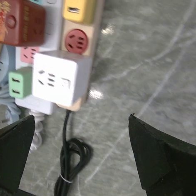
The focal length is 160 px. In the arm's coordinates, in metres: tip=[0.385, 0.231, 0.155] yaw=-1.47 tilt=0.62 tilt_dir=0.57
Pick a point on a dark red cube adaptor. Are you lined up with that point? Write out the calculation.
Dark red cube adaptor: at (14, 21)
Where the gripper would land, going straight down: (109, 84)
Gap right in the picture: about -0.099 m
Gap up in the picture: about 0.091 m
Picture right, in the arm's axes = (cos(yaw), sin(yaw)) = (cos(-1.47), sin(-1.47)) = (0.101, -0.995)
Picture up, in the arm's axes = (-sin(yaw), cos(yaw)) = (0.995, 0.101)
Move = gap right * picture right + gap up * picture up = -0.099 * (0.101, -0.995) + 0.091 * (0.995, 0.101) = (0.081, 0.108) m
Goal = tip + move = (0.385, 0.231) + (0.081, 0.108) = (0.466, 0.339) m
Distance to move = sqrt(0.081^2 + 0.108^2) = 0.135 m
Lined up (within 0.02 m)? 0.135 >= 0.02, so no
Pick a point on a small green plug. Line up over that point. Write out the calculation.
Small green plug: at (20, 85)
Where the gripper would land, going straight down: (109, 84)
Gap right in the picture: about -0.116 m
Gap up in the picture: about 0.008 m
Picture right, in the arm's axes = (cos(yaw), sin(yaw)) = (cos(-1.47), sin(-1.47)) = (0.101, -0.995)
Picture up, in the arm's axes = (-sin(yaw), cos(yaw)) = (0.995, 0.101)
Move = gap right * picture right + gap up * picture up = -0.116 * (0.101, -0.995) + 0.008 * (0.995, 0.101) = (-0.004, 0.116) m
Goal = tip + move = (0.385, 0.231) + (-0.004, 0.116) = (0.381, 0.347) m
Distance to move = sqrt((-0.004)^2 + 0.116^2) = 0.116 m
Lined up to begin with (within 0.02 m)? 0.116 >= 0.02, so no
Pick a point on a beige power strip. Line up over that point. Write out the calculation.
Beige power strip: at (95, 25)
Where the gripper would land, going straight down: (109, 84)
Gap right in the picture: about -0.020 m
Gap up in the picture: about 0.090 m
Picture right, in the arm's axes = (cos(yaw), sin(yaw)) = (cos(-1.47), sin(-1.47)) = (0.101, -0.995)
Picture up, in the arm's axes = (-sin(yaw), cos(yaw)) = (0.995, 0.101)
Move = gap right * picture right + gap up * picture up = -0.020 * (0.101, -0.995) + 0.090 * (0.995, 0.101) = (0.088, 0.029) m
Goal = tip + move = (0.385, 0.231) + (0.088, 0.029) = (0.473, 0.260) m
Distance to move = sqrt(0.088^2 + 0.029^2) = 0.093 m
Lined up to begin with (within 0.02 m)? 0.093 >= 0.02, so no
